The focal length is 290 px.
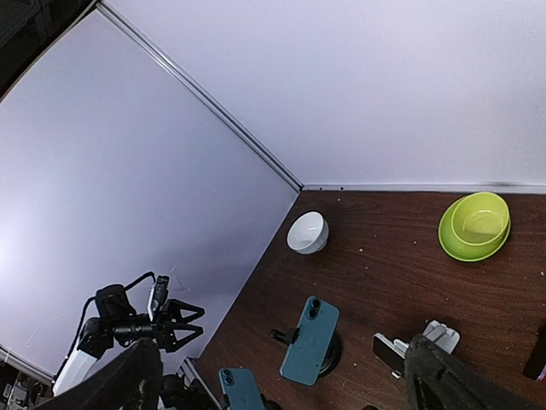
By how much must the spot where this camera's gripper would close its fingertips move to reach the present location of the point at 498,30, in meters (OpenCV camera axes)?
(0.306, -0.294, 0.177)

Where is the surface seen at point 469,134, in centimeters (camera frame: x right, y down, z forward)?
(36.1, -12.8, 45.0)

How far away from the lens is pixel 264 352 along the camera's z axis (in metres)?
0.660

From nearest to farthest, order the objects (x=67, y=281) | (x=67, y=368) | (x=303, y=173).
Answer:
(x=67, y=368)
(x=67, y=281)
(x=303, y=173)

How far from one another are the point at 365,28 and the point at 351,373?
621mm

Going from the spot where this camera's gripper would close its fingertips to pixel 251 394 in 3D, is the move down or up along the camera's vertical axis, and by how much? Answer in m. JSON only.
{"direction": "down", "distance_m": 0.294}

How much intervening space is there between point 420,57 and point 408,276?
0.411 meters

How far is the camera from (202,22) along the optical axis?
23.14 inches

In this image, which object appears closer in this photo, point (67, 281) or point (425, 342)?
point (425, 342)

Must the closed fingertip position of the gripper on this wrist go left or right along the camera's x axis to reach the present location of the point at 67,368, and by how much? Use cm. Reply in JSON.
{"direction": "left", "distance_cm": 45.8}

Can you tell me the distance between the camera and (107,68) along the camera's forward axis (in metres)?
0.690

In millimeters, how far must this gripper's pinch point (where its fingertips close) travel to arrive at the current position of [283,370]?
363

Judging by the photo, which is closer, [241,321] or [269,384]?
[269,384]

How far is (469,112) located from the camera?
41.4cm

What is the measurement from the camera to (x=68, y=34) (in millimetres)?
606

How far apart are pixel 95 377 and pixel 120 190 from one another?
0.789 m

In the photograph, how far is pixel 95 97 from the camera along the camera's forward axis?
0.678 metres

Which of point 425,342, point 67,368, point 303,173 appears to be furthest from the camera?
point 303,173

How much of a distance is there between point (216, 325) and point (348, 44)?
912 mm

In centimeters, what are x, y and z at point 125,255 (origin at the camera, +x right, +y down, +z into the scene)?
(-44.0, 15.3, 75.4)

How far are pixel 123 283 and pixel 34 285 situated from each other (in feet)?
0.917

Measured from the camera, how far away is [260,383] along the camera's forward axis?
0.601 metres

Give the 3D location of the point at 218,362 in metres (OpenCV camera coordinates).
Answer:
(-0.169, 0.462, 0.742)

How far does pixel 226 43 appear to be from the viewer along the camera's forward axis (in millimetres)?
614

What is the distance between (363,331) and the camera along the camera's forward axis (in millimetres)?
523

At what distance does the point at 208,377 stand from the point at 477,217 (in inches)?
31.52

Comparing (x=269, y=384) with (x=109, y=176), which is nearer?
(x=269, y=384)
